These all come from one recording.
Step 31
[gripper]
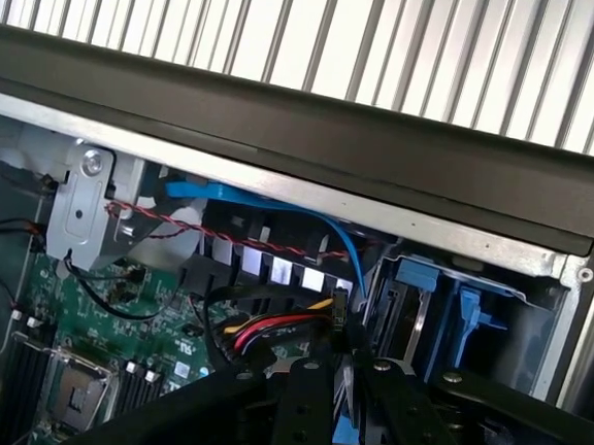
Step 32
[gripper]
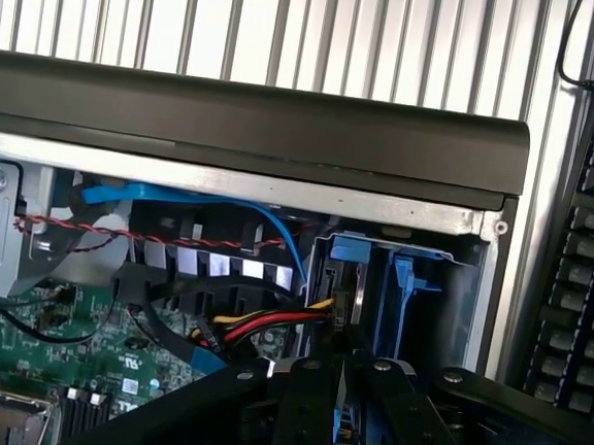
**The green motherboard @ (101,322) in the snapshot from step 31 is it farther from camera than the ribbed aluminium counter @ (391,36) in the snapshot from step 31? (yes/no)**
Yes

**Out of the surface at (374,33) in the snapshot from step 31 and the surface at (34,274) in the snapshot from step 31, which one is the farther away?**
When the surface at (374,33) in the snapshot from step 31 and the surface at (34,274) in the snapshot from step 31 are compared by camera distance, the farther is the surface at (34,274) in the snapshot from step 31.

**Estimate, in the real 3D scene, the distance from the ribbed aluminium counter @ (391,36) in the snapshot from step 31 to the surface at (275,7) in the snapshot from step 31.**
The estimated distance from the surface at (275,7) in the snapshot from step 31 to the ribbed aluminium counter @ (391,36) in the snapshot from step 31 is 108 millimetres.

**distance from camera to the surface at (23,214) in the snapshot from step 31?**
From the lens, the surface at (23,214) in the snapshot from step 31 is about 375 millimetres away.

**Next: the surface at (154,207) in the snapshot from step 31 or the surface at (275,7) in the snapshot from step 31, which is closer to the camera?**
Weighing the surface at (154,207) in the snapshot from step 31 against the surface at (275,7) in the snapshot from step 31 for camera distance, the nearer is the surface at (154,207) in the snapshot from step 31.

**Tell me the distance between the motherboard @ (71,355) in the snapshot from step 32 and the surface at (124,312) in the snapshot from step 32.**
A straight line from the motherboard @ (71,355) in the snapshot from step 32 to the surface at (124,312) in the snapshot from step 32 would be 63 millimetres long.

